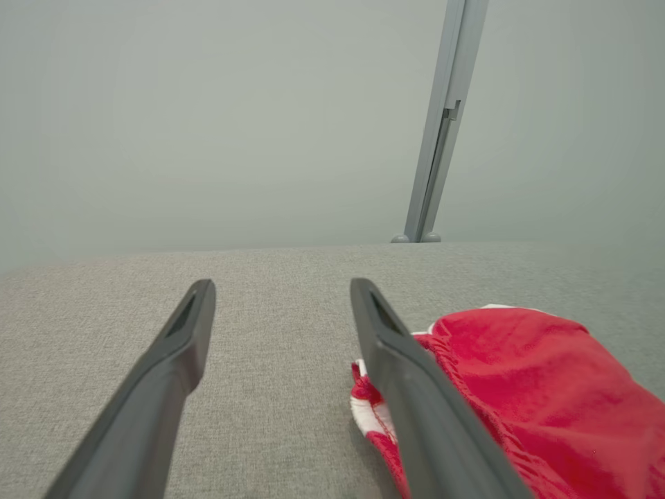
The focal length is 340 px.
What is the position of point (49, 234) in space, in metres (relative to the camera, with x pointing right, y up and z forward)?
(-0.534, 0.027, 0.575)

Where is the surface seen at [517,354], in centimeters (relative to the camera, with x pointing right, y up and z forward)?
(10.2, -5.9, 20.5)

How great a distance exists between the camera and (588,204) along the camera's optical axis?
0.770 metres

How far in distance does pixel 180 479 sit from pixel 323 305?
160 millimetres

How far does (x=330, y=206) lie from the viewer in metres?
0.672

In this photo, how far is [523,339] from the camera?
21.1 cm

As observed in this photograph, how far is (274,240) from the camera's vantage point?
683mm

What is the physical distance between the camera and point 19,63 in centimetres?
44.0

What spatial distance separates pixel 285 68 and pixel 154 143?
253 millimetres

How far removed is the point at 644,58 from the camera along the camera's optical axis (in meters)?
0.629

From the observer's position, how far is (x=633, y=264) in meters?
0.416

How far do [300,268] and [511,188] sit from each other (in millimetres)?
562

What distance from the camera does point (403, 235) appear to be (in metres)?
0.741

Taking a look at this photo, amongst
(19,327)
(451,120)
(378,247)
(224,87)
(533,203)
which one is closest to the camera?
(19,327)

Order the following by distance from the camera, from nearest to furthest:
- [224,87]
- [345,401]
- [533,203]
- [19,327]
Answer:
[345,401]
[19,327]
[224,87]
[533,203]

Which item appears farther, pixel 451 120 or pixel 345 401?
pixel 451 120

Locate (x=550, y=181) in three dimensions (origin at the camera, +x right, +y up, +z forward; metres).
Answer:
(0.431, 0.137, 0.729)

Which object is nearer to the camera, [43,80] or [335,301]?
[335,301]

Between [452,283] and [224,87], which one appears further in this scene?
[224,87]

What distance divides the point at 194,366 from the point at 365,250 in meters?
0.329

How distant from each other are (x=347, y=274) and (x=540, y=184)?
0.579 meters

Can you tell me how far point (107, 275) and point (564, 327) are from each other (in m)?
0.386

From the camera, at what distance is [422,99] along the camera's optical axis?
0.609m
